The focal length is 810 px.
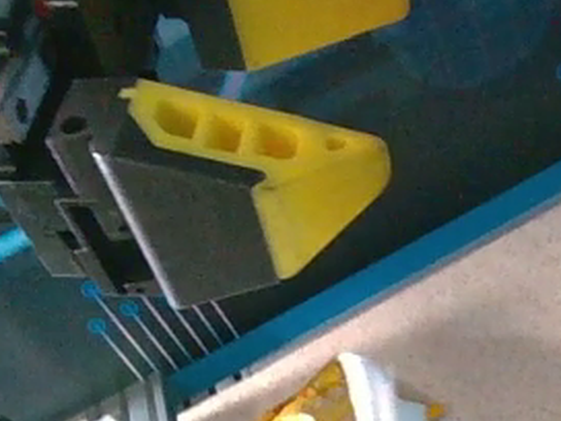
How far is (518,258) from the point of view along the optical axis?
2.494ft

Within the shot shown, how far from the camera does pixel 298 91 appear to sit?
76.5 cm

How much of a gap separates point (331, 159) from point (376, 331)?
596mm

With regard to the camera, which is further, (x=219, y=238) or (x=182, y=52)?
(x=182, y=52)

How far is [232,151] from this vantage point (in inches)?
7.49

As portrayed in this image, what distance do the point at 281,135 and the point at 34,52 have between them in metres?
0.066

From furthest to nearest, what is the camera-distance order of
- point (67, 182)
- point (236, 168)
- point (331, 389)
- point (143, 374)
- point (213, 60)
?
point (143, 374), point (331, 389), point (213, 60), point (67, 182), point (236, 168)

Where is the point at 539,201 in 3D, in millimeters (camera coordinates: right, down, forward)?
(272, -11, 830)

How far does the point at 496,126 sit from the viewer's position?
2.726ft

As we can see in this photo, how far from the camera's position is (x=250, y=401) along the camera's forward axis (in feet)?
2.527

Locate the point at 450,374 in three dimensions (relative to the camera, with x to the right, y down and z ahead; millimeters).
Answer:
(148, 142, 682)

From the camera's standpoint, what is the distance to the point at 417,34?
76.6 centimetres

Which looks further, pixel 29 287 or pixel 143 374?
pixel 143 374

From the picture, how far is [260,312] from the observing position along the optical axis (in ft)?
2.853

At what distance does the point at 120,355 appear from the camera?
0.853 meters

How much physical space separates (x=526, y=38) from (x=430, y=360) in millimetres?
333

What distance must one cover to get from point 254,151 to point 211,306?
2.205ft

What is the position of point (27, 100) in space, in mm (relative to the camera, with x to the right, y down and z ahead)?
(-60, -26, 207)

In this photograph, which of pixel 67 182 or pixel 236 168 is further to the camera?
pixel 67 182

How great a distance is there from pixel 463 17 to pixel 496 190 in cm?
19.6

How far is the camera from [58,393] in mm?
857

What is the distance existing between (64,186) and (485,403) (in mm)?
510

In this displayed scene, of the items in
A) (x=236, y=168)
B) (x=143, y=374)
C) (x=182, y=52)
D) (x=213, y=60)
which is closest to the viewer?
(x=236, y=168)
